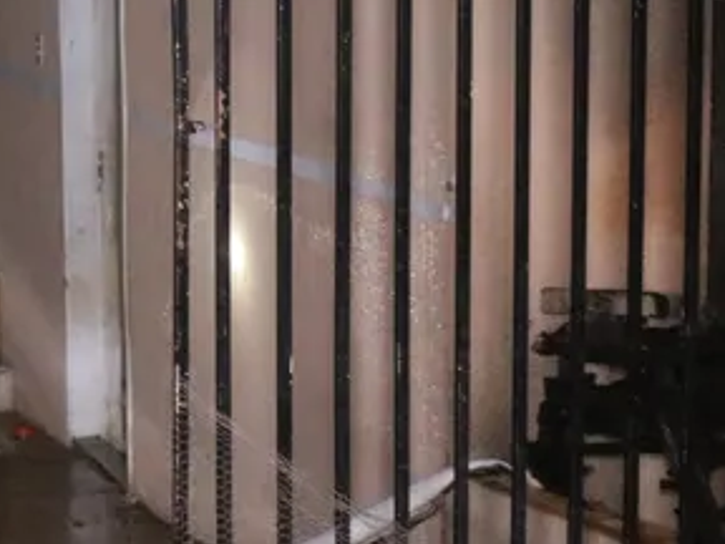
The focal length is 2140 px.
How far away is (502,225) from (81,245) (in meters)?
3.47

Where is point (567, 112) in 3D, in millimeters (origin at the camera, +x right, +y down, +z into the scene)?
(622, -486, 6472)

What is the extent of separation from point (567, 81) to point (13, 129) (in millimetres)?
4615

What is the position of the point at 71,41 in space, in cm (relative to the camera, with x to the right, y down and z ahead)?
(-131, -103, 955)

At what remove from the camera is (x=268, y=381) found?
24.5 feet

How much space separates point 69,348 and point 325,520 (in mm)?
3108

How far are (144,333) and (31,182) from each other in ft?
6.09

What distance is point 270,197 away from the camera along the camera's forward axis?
7.32 m

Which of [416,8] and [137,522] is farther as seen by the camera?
[137,522]

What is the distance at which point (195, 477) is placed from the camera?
7.89m

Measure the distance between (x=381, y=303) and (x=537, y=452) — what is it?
701 mm

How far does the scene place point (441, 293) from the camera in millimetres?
6520

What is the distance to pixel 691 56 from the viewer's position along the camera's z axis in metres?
5.11

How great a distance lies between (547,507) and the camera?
6.08 m

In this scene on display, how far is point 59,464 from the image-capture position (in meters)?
9.40

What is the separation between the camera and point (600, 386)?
6.20m

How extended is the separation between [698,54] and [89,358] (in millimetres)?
5018

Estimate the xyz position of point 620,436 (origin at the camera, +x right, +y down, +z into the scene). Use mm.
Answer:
(735, 469, 6112)

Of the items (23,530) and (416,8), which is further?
(23,530)

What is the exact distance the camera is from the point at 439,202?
6.42 metres
